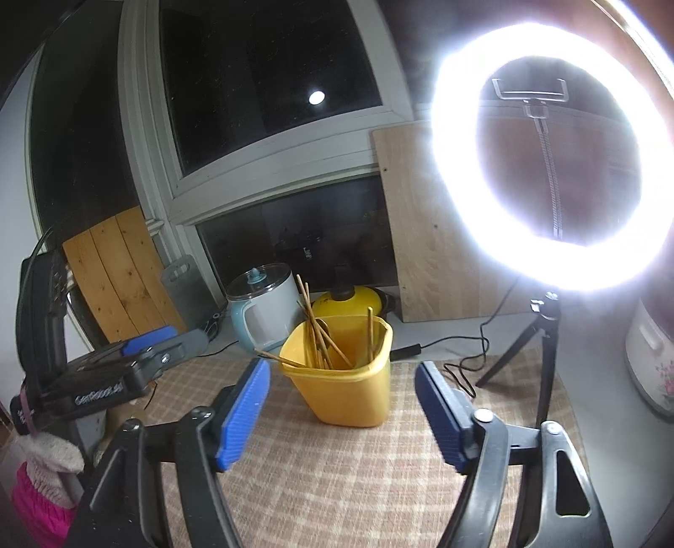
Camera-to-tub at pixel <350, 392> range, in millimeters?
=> approximately 305 mm
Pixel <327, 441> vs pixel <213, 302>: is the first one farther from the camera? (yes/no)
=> no
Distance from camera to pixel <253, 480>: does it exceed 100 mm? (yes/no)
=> yes
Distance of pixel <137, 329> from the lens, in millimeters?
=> approximately 533 mm
